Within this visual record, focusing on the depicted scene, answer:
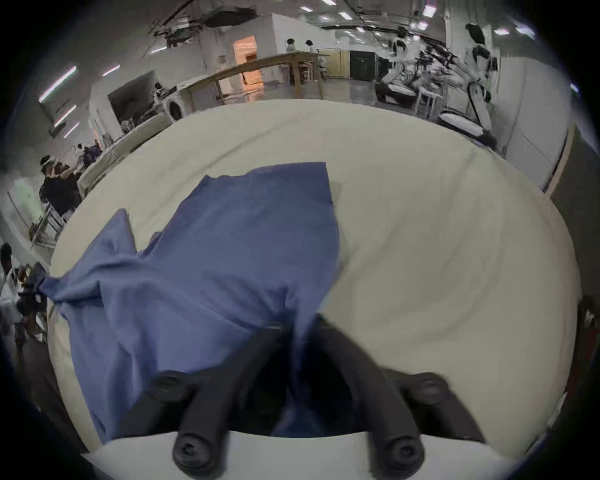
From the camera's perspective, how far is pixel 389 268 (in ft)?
0.42

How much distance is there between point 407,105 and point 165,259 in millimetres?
3580

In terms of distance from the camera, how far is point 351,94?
109.09 inches

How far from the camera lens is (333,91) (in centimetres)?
305.7

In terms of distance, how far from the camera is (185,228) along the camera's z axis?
13.7cm

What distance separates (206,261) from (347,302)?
10.5cm

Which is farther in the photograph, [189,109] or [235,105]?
[189,109]

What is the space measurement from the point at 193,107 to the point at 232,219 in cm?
270.3

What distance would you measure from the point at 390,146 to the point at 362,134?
0.06 metres

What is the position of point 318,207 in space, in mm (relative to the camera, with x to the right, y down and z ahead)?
(14, -25, 136)

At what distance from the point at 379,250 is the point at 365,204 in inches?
2.19

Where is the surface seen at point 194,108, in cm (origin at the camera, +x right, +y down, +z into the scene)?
(-142.7, -178.3, 167.4)

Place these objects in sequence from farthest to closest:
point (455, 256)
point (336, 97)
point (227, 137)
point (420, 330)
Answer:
point (336, 97)
point (227, 137)
point (455, 256)
point (420, 330)

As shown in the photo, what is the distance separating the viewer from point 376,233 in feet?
0.49

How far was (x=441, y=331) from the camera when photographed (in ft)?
0.30

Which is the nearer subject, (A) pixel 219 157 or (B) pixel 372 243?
(B) pixel 372 243

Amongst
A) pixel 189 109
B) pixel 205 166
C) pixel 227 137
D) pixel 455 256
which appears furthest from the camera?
pixel 189 109

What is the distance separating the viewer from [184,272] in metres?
0.11

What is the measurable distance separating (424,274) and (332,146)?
0.23 m

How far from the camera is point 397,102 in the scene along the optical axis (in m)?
2.08

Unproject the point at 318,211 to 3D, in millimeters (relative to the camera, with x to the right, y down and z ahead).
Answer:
(14, -22, 134)

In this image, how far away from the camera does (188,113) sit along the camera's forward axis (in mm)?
1702

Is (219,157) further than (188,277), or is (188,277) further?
(219,157)
